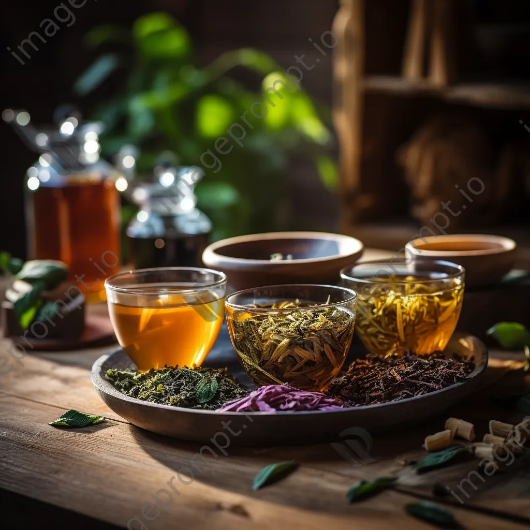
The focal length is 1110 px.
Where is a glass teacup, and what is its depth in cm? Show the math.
Position in the image: (166, 313)
Edges: (110, 318), (222, 309)
Size in pixels = sqrt((222 - 110)^2 + (318 - 309)^2) = 112 px
Physical size ≈ 8.2 cm
Distance from the camera = focal length * physical size / size in pixels = 1110 * 8.2 / 112 = 81.3 cm
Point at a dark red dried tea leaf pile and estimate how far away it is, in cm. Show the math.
Position in the image: (397, 378)
Edges: (328, 389), (474, 367)
Size in pixels = sqrt((474 - 328)^2 + (389 - 367)^2) = 148 px
Physical size ≈ 10.2 cm
Distance from the camera = focal length * physical size / size in pixels = 1110 * 10.2 / 148 = 76.5 cm
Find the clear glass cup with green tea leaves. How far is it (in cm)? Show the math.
Position in the image: (292, 333)
Edges: (229, 330), (353, 333)
Size in pixels = sqrt((353 - 229)^2 + (333 - 330)^2) = 124 px
Physical size ≈ 8.5 cm
Distance from the camera = focal length * physical size / size in pixels = 1110 * 8.5 / 124 = 76.1 cm
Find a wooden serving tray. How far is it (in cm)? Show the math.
Position in the image: (282, 420)
Edges: (113, 410), (476, 388)
Size in pixels = sqrt((476 - 113)^2 + (410 - 388)^2) = 364 px
Physical size ≈ 23.4 cm
Distance from the camera = focal length * physical size / size in pixels = 1110 * 23.4 / 364 = 71.4 cm
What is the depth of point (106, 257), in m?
1.10
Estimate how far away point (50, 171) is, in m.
1.09
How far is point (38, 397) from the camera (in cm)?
83.2
